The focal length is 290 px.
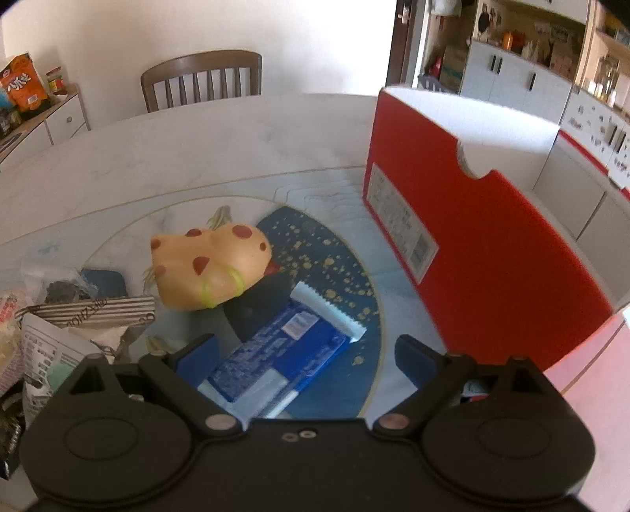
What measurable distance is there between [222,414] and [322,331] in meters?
0.110

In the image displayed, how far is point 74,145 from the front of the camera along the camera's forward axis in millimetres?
372

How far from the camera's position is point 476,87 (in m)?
1.737

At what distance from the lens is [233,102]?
0.450m

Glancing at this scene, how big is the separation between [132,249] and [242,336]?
0.427 feet

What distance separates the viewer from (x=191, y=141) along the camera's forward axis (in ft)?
1.129

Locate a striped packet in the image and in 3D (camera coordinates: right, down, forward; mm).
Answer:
(94, 310), at (-118, 23, 130)

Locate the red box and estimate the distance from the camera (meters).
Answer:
(472, 232), 0.135 meters

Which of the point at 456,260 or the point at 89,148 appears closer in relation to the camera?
the point at 456,260

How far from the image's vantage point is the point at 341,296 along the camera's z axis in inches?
7.74

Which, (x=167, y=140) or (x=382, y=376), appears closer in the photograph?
(x=382, y=376)

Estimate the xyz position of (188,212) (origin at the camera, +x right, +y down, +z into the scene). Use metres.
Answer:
(-0.109, -0.051, 0.249)

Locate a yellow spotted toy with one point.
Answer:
(212, 268)

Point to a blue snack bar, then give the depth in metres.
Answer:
(284,354), 0.152 metres

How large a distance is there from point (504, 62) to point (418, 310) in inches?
92.50

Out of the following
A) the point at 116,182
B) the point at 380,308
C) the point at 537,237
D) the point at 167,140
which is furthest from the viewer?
the point at 167,140

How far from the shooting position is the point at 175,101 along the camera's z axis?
3.010 ft

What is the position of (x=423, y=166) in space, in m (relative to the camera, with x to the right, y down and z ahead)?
(0.072, -0.064, 0.165)

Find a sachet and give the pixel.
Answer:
[51,358]

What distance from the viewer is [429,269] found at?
180 millimetres

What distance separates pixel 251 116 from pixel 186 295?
0.354 metres

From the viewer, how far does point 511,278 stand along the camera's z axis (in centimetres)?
11.2
